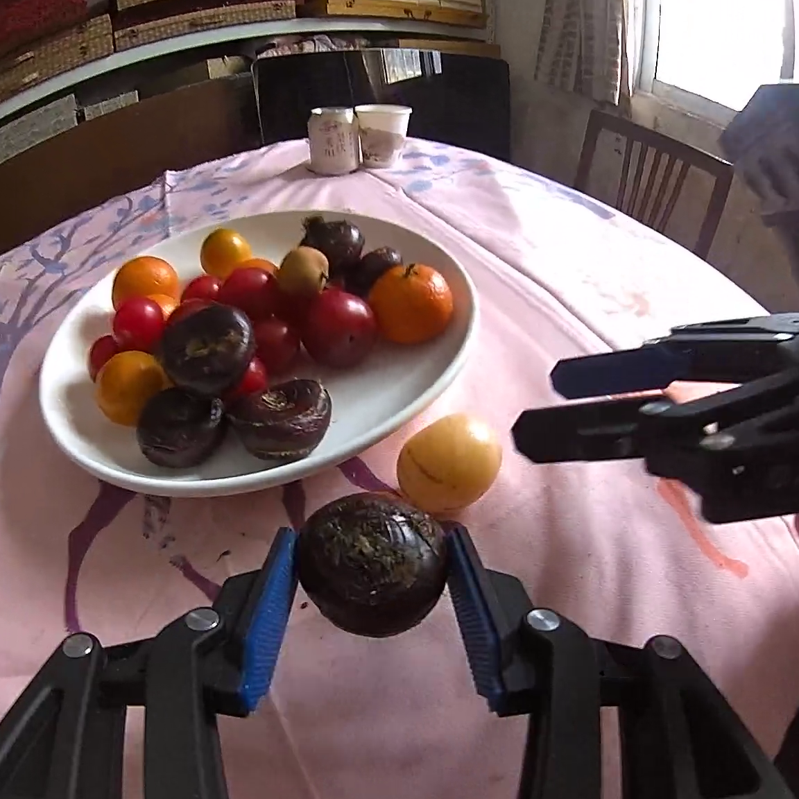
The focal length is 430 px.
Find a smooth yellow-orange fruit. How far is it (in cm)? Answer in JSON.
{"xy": [448, 461], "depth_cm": 15.3}
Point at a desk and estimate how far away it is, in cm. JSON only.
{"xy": [551, 254], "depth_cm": 32.1}
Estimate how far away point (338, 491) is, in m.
0.18
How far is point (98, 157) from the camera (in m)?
0.79
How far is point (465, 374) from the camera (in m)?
0.23
